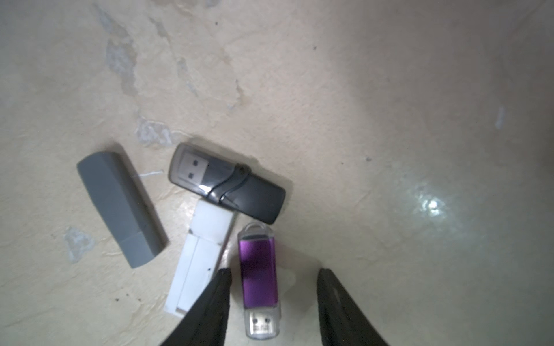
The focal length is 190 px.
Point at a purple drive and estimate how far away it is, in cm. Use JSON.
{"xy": [256, 242], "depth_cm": 9.3}
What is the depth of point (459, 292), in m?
0.10
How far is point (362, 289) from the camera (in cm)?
9.9
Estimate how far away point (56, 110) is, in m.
0.10
